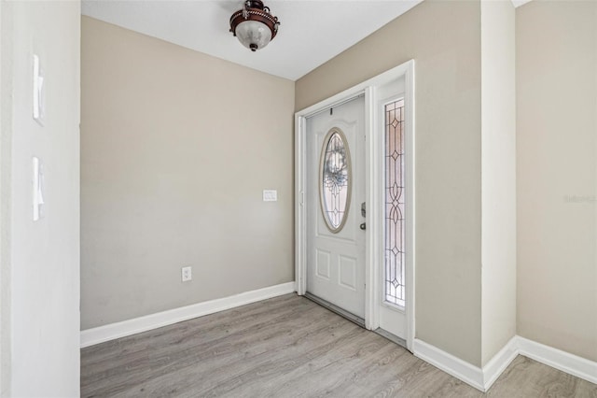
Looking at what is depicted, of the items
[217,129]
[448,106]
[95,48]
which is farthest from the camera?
[217,129]

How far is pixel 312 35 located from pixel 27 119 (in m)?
2.44

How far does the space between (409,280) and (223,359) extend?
1492mm

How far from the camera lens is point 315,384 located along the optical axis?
1754 mm

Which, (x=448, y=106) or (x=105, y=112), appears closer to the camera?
(x=448, y=106)

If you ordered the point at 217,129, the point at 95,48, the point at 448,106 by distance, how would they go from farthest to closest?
1. the point at 217,129
2. the point at 95,48
3. the point at 448,106

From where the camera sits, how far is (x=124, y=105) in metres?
2.35

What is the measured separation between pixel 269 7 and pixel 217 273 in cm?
239

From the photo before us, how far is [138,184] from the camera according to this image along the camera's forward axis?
241 centimetres

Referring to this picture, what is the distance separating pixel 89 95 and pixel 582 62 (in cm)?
355

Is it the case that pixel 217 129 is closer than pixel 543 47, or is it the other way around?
pixel 543 47

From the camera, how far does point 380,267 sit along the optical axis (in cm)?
240

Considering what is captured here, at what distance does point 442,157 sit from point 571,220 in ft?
3.14

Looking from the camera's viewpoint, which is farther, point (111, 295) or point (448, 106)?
point (111, 295)

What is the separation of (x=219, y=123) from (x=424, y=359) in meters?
2.70

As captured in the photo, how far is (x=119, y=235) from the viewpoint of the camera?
233 centimetres

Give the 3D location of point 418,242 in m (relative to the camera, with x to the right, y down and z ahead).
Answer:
(0.89, 0.32, 2.05)

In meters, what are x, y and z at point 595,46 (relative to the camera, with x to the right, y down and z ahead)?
(1.91, -0.98, 1.78)

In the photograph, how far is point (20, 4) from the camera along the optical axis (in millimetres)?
425

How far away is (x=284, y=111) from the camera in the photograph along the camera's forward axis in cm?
330

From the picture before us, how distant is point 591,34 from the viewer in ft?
5.87

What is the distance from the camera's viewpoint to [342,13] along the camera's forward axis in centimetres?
216

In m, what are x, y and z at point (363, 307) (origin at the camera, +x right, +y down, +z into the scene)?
(0.61, 1.02, 2.59)
